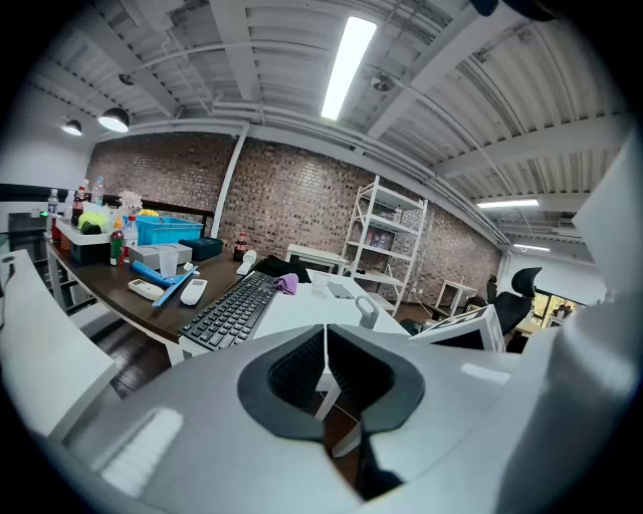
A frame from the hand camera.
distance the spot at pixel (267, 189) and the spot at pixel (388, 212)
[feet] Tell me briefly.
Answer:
Estimated: 6.9 ft.
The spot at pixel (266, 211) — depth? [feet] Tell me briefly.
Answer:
Estimated at 7.4 ft.
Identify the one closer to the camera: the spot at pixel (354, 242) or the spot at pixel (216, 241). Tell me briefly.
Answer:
Should be the spot at pixel (216, 241).
